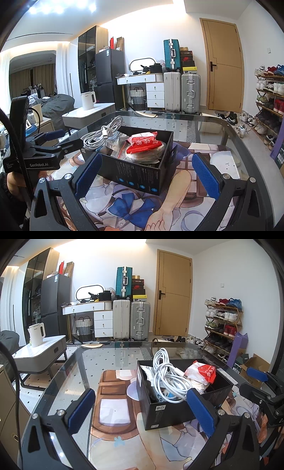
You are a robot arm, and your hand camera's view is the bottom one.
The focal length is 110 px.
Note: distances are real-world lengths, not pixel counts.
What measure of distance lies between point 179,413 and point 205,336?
2.285m

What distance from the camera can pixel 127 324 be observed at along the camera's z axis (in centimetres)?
182.8

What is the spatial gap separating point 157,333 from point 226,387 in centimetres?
243.2

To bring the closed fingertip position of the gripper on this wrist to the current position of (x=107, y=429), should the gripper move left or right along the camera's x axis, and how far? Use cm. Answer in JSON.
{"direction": "left", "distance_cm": 5.7}

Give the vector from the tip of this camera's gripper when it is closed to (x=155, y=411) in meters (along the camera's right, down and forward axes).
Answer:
(0.020, 0.037, 0.000)

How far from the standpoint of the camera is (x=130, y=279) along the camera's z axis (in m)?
1.532

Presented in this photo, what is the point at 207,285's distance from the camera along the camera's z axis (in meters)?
1.555

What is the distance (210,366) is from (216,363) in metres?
0.304

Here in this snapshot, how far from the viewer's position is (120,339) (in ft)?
6.372

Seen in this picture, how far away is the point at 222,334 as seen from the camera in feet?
4.151

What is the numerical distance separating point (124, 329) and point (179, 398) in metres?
1.849

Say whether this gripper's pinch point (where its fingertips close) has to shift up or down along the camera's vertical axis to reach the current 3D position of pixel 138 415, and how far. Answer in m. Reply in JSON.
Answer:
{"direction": "down", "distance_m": 0.074}

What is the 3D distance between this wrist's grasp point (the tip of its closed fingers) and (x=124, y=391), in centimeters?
12.5

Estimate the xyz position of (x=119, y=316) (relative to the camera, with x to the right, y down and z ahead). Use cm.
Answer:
(-36.9, -69.3, 174.3)

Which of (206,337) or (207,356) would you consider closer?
(207,356)

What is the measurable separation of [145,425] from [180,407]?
2.57 inches

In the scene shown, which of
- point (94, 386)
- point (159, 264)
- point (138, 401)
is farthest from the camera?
point (159, 264)

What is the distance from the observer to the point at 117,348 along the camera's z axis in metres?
0.504

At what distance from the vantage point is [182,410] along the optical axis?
0.142 m

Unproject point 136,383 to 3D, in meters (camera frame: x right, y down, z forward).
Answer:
(-0.011, 0.062, 0.259)

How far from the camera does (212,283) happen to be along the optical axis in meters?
1.416

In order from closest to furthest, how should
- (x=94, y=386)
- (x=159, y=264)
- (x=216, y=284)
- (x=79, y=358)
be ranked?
1. (x=94, y=386)
2. (x=79, y=358)
3. (x=216, y=284)
4. (x=159, y=264)

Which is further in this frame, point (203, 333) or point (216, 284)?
point (203, 333)

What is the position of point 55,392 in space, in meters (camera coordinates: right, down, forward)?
(-0.224, 0.090, 0.208)

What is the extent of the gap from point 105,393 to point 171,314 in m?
2.490

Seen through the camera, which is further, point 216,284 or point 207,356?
point 216,284

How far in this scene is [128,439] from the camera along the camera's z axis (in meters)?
0.137
